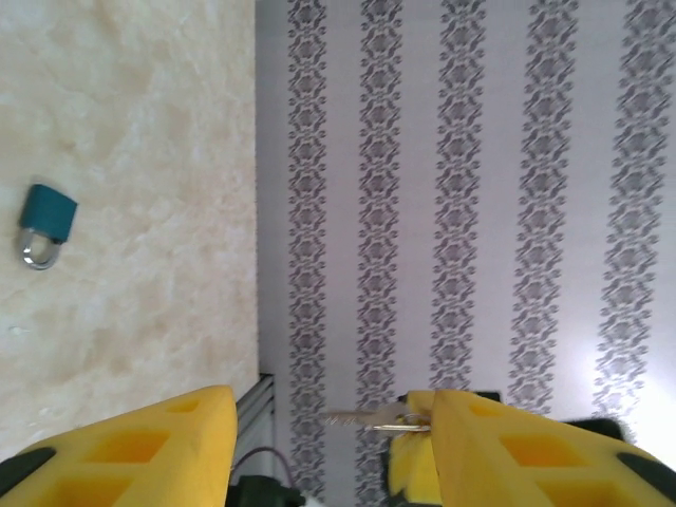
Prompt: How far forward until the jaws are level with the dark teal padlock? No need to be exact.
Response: 0.23 m.

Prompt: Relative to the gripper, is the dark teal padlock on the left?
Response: Yes.

